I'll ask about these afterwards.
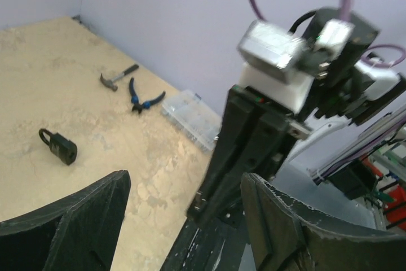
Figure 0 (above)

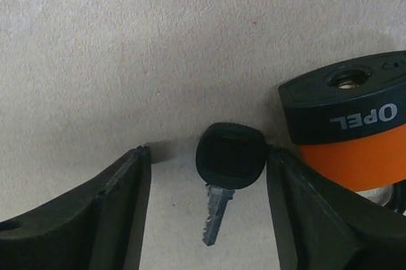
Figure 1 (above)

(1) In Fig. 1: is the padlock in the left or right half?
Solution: Right.
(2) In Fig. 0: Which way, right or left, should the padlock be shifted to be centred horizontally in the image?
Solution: Right.
